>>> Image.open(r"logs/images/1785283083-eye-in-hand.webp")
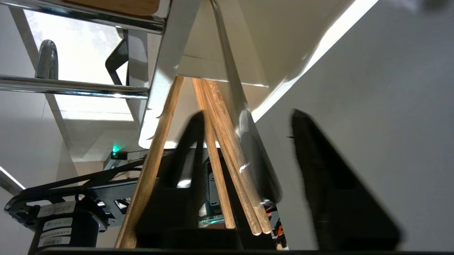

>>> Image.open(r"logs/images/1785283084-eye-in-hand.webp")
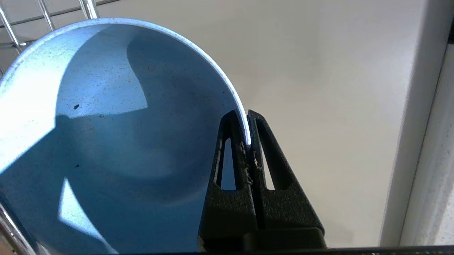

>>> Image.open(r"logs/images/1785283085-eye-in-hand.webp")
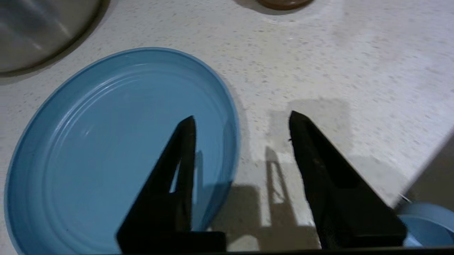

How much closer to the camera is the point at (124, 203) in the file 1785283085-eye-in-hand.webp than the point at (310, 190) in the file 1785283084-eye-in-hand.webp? 3.6 cm
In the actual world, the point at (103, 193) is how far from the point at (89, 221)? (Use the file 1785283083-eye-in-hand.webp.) 5.6 cm
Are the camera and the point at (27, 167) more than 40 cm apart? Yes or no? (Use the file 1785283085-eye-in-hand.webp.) no
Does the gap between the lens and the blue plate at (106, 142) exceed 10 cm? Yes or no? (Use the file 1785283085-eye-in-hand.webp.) yes
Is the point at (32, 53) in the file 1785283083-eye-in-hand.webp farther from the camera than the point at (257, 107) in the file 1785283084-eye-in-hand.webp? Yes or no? yes
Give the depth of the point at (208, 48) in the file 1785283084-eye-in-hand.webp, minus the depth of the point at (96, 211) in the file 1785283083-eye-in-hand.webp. -18.0 cm
